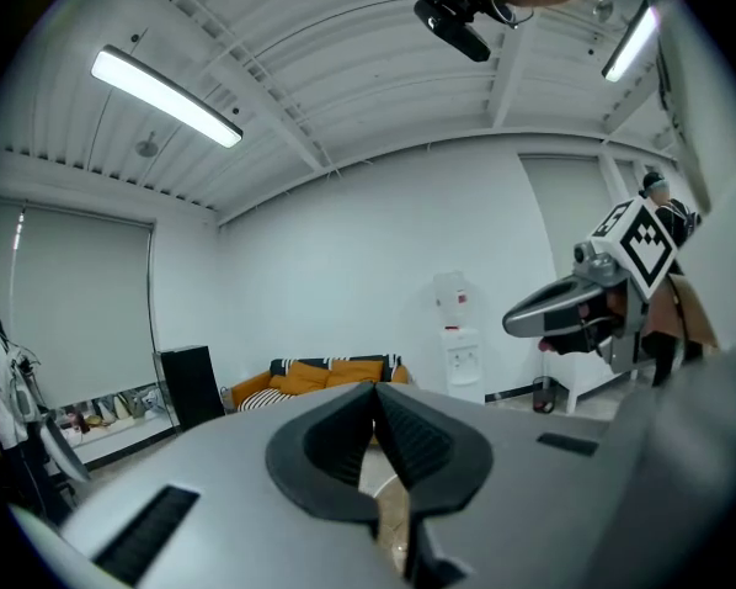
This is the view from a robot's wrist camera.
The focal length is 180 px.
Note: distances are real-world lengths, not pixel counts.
- line length the spot at pixel <218, 211> to the spot at pixel <283, 353>: 8.1 feet
- the spot at pixel <430, 171> vs the spot at pixel <326, 223> nearer: the spot at pixel <430, 171>
- the spot at pixel <283, 353> depth from viewpoint: 7.3 feet
- the spot at pixel <207, 366> depth: 4.0 feet
- d(the spot at pixel <207, 366>, the spot at pixel <430, 171>): 9.2 feet
- d_depth(the spot at pixel <218, 211>, the spot at pixel <380, 126>): 2.8 feet
- viewer distance to the spot at pixel <241, 344>: 8.0 feet
- line length the spot at pixel <326, 223> to the spot at pixel <380, 126>: 4.0 feet
